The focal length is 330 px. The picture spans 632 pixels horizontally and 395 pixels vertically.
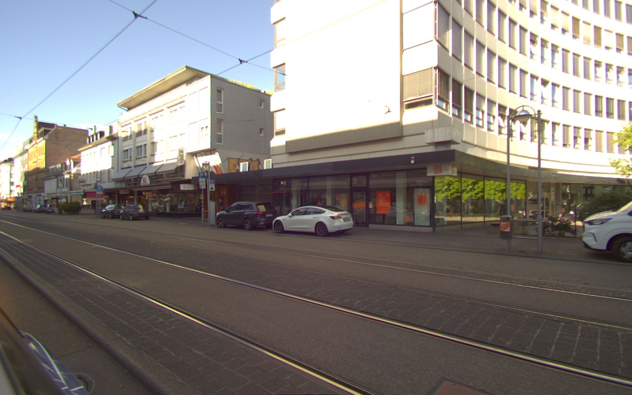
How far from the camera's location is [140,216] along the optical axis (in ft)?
102

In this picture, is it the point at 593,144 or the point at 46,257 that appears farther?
the point at 593,144

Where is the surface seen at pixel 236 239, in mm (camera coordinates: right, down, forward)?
(-3184, 1766, 13969)

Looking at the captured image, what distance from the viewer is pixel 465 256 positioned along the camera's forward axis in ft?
30.5

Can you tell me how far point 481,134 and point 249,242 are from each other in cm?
1639

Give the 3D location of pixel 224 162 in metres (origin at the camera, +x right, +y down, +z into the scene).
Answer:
(-8.03, -3.04, 30.51)

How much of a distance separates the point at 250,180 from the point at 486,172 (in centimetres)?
1691

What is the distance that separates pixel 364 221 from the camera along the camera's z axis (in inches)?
894

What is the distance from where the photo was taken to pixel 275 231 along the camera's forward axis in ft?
59.0

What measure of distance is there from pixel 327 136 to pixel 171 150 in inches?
858

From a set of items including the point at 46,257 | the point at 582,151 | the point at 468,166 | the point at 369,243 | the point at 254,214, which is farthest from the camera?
the point at 582,151

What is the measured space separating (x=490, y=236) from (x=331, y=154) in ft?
33.1

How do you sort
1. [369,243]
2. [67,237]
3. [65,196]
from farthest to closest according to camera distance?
[65,196] → [67,237] → [369,243]

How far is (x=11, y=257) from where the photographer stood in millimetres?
8440

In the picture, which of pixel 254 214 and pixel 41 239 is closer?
pixel 41 239

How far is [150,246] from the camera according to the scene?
10436 millimetres

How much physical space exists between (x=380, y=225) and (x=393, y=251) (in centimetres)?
808

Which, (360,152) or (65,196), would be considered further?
(65,196)

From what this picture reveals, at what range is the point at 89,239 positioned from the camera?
42.1 ft

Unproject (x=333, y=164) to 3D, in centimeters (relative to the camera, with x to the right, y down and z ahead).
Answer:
(121, -172, 1799)

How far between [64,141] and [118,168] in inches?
1928

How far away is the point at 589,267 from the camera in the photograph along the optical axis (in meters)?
7.68

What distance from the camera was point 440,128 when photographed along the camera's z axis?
1431cm
